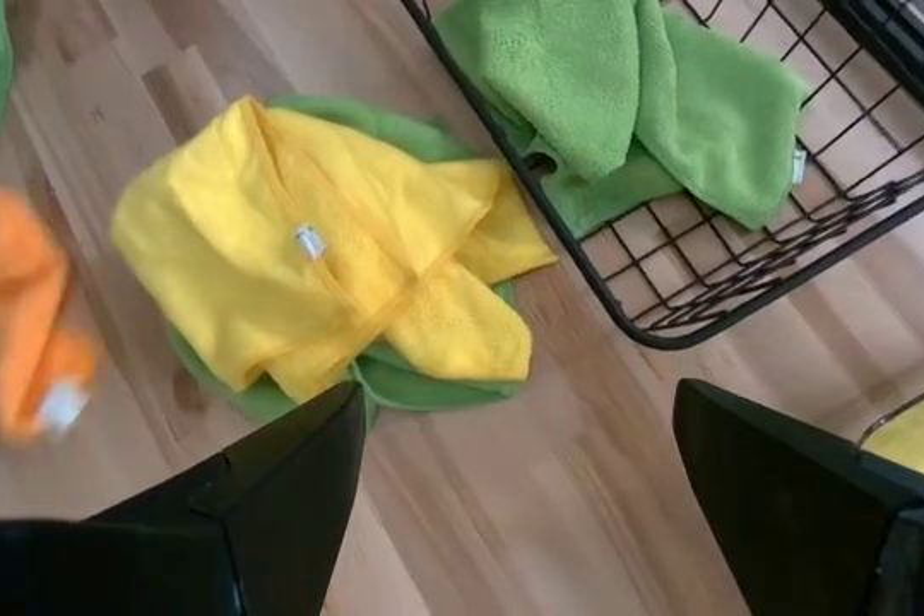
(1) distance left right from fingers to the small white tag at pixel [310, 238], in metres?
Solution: 0.092 metres left, more or less.
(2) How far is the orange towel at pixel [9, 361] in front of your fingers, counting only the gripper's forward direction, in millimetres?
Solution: The orange towel at pixel [9, 361]: 207 millimetres.
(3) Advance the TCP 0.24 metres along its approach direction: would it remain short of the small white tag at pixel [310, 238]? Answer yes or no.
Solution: no
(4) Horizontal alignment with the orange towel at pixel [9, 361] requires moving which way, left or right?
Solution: From what I can see, left.
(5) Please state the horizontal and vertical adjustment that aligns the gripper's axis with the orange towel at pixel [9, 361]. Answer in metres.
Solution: The gripper should go 0.293 metres left and 0.091 metres down.
